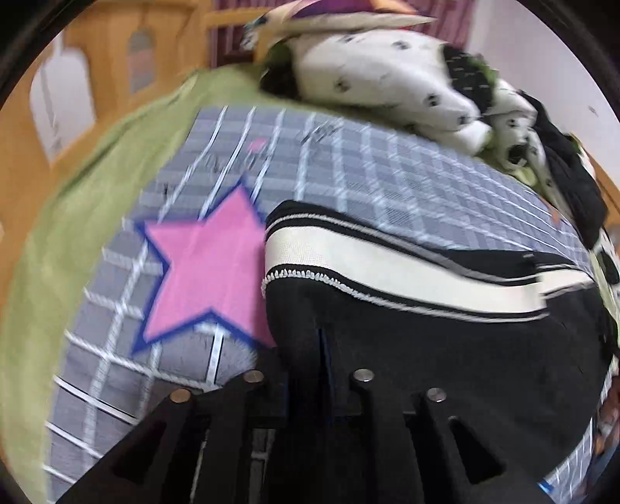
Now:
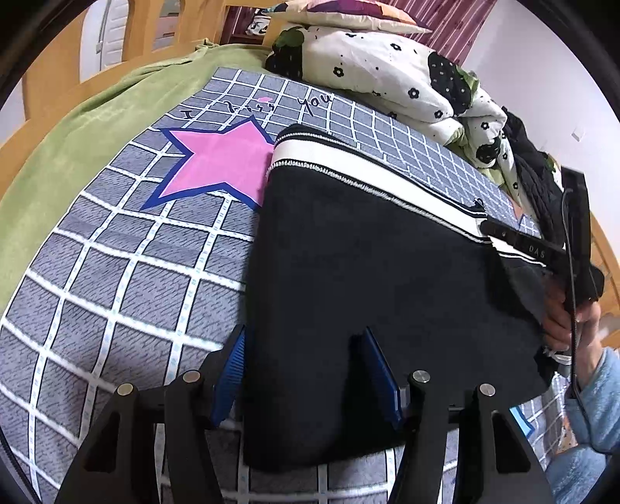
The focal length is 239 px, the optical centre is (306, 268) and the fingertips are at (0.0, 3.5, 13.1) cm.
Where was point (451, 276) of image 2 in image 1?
[495, 387]
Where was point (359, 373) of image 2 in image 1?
out of view
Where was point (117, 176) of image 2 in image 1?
[98, 308]
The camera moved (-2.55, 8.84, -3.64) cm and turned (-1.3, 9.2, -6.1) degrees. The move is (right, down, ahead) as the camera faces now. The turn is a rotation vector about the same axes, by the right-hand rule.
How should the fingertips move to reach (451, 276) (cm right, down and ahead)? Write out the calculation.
Match in image 1: (495, 387)
Lens distortion: too large to triangulate
Estimated depth ≈ 17.9 cm
Right of the camera ≈ 12.6 cm
Down from the camera ≈ 0.6 cm
Offset = (right, down, depth) − fingertips = (12.6, 0.6, 17.9) − (0.0, 3.5, 13.1) = (12.6, -2.9, 4.8) cm
Between the fingers? no
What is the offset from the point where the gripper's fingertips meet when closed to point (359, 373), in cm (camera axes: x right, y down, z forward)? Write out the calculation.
Match in image 1: out of view, so can't triangulate
Estimated depth ≈ 11.2 cm
Right of the camera ≈ 2.7 cm
Down from the camera ≈ 5.4 cm
Offset = (right, down, depth) − fingertips = (2.7, 5.4, 11.2) − (0.0, 3.5, 13.1) = (2.7, 1.9, -1.9) cm
Between the fingers? maybe
